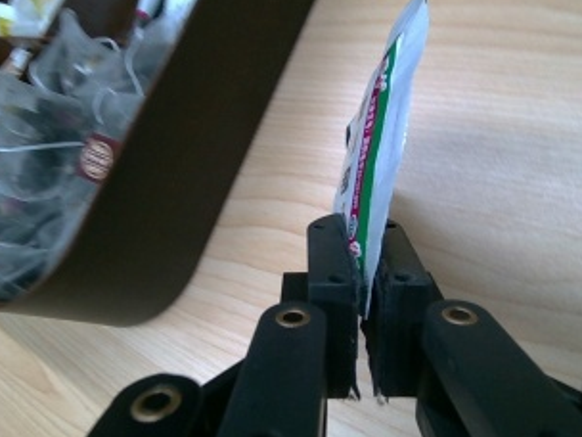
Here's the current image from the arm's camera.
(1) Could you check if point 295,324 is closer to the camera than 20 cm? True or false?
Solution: True
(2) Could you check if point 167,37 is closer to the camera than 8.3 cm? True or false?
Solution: False
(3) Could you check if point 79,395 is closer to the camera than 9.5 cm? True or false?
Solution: False
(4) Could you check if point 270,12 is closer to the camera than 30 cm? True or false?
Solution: True
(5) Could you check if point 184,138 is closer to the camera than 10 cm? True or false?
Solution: False
